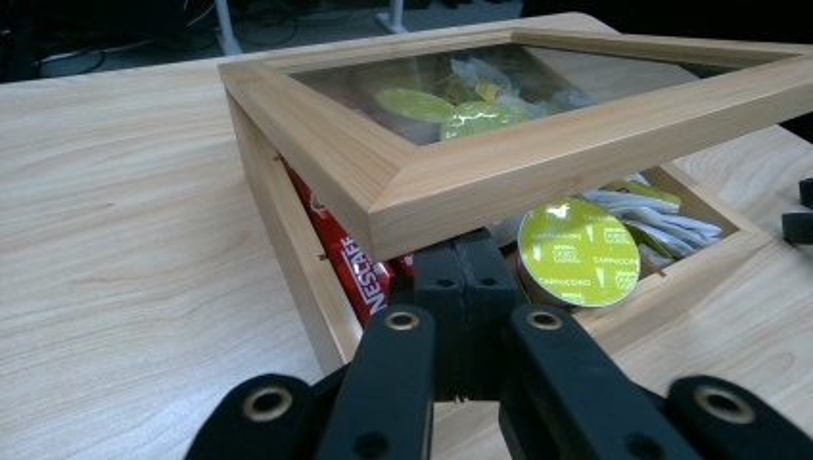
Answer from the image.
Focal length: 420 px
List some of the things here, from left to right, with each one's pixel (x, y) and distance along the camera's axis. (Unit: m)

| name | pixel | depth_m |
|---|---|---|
| black plastic part | [265, 416] | 0.066 |
| red coffee packet | [365, 282] | 0.174 |
| black plastic part | [384, 403] | 0.066 |
| black plastic part | [589, 409] | 0.064 |
| black plastic part | [723, 418] | 0.064 |
| black plastic part | [798, 227] | 0.314 |

